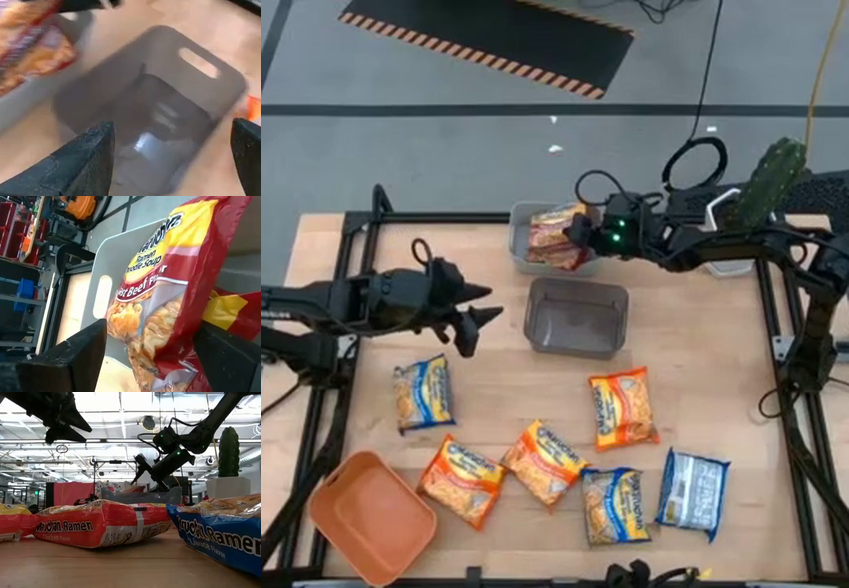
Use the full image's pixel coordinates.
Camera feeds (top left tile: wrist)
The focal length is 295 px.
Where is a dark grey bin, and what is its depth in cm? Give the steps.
Location: (159, 122)
Opposite edges: (116, 51), (192, 160)
Size in the image = √((192 − 116)² + (160 − 51)²) = 133 px
Physical size ≈ 15.5 cm
Depth = focal length × physical size ÷ size in the image = 295 × 15.5 ÷ 133 = 34.4 cm
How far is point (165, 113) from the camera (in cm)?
38.6
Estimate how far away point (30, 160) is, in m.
0.305
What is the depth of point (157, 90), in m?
0.408
